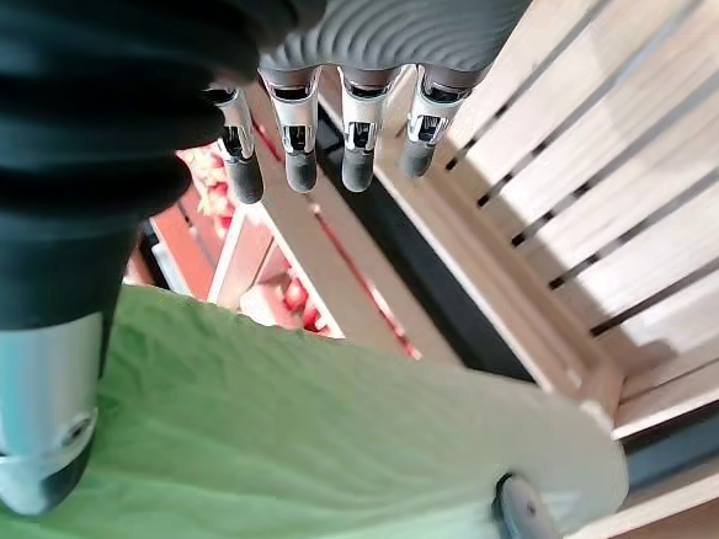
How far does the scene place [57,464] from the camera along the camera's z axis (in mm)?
65

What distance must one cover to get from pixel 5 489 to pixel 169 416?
3.4cm

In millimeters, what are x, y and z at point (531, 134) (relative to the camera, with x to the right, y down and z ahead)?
(239, -188, 577)

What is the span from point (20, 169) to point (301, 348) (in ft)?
0.296

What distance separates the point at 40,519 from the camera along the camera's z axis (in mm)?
73

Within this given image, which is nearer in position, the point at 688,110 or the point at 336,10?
the point at 336,10

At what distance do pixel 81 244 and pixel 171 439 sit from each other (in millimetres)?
63

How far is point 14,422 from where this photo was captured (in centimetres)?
5.7

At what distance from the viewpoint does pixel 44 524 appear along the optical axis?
7.3cm

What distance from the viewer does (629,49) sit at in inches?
19.74

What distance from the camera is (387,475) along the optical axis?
0.122 metres

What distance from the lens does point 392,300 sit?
19.74 inches

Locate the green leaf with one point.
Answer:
(269, 464)

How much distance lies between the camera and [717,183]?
462 mm

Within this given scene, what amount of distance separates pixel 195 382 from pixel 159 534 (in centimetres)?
3.4

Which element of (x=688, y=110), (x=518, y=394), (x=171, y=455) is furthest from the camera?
(x=688, y=110)

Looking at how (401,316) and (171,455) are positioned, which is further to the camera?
(401,316)

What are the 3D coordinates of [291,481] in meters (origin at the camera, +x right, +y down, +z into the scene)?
(-0.019, 0.058, 0.104)
